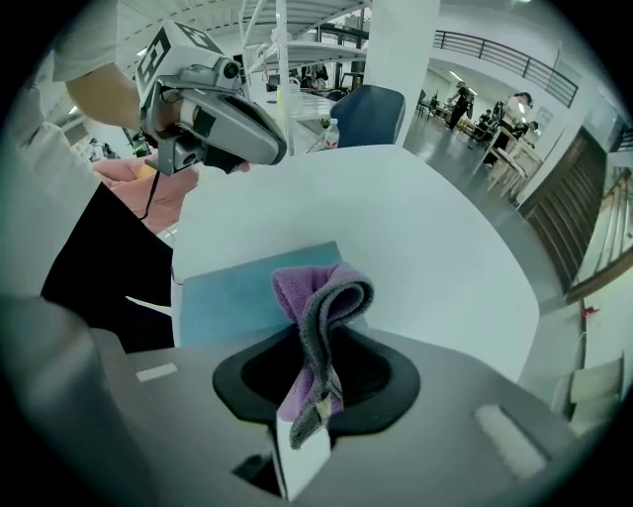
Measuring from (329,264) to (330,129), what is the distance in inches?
27.57

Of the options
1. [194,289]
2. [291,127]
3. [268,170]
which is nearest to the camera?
[194,289]

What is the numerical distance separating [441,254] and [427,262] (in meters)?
0.037

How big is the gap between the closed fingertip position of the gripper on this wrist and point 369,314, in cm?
8.7

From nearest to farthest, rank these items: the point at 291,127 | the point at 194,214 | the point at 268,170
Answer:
the point at 194,214 → the point at 268,170 → the point at 291,127

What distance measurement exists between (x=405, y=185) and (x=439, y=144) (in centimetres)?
295.5

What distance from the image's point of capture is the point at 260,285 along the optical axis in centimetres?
16.5

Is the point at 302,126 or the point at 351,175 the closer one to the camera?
the point at 351,175

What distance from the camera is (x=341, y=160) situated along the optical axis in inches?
12.59

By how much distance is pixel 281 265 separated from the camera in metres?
0.178

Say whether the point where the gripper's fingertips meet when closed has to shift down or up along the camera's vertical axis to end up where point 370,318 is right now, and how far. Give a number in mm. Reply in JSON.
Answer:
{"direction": "down", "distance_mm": 25}

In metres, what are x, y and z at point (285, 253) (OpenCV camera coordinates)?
(-0.042, 0.005, 0.187)

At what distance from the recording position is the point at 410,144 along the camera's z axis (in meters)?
1.620

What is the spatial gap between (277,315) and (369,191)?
25.8 cm

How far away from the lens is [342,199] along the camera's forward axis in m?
0.252

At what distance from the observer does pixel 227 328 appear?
5.51 inches

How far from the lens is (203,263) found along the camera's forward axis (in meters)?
0.183

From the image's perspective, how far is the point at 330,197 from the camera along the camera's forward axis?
25.3cm

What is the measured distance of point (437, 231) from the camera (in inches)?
8.72

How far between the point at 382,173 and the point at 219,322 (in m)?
0.395

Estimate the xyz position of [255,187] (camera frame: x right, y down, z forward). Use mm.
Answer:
(-121, -121, 265)

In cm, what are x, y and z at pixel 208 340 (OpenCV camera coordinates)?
(-12.5, 10.2, 13.1)

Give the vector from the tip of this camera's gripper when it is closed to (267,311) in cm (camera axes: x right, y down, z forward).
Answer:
(-4.8, 1.4, 4.5)

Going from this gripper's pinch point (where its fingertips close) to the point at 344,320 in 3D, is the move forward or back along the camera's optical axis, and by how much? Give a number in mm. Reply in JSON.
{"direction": "back", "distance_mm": 22}

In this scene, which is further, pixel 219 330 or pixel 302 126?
pixel 302 126

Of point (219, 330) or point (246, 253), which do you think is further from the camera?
point (246, 253)

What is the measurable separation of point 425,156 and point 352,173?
1987 millimetres
